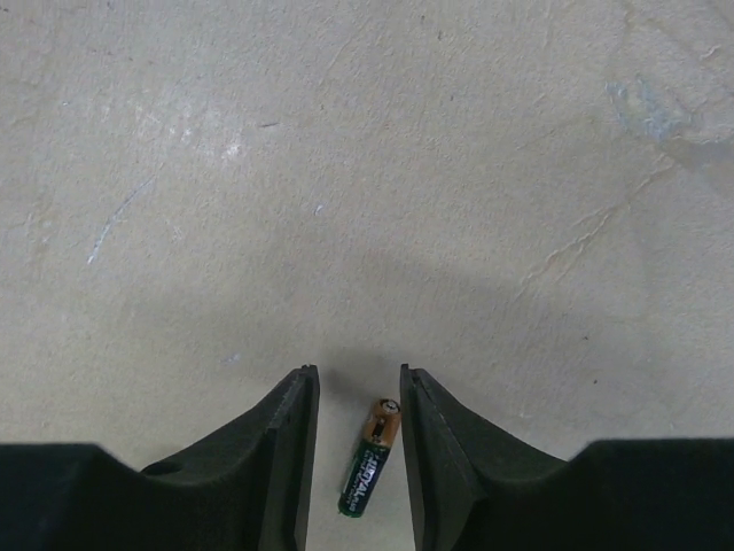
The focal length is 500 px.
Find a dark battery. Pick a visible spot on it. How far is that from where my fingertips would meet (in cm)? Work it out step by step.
Where the fingertips would meet: at (359, 371), depth ≈ 14.8 cm
Dark battery: at (382, 427), depth ≈ 16.4 cm
Ahead = object depth − fingertip depth = 16.4 − 14.8 = 1.6 cm
Right of the fingertips ≈ 0.7 cm
Down from the fingertips ≈ 2.2 cm
Total distance = √(ahead² + right² + down²) = √(1.6² + 0.7² + 2.2²) = 2.8 cm
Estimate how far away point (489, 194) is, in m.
0.155
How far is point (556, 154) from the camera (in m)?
0.152
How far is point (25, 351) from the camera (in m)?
0.169
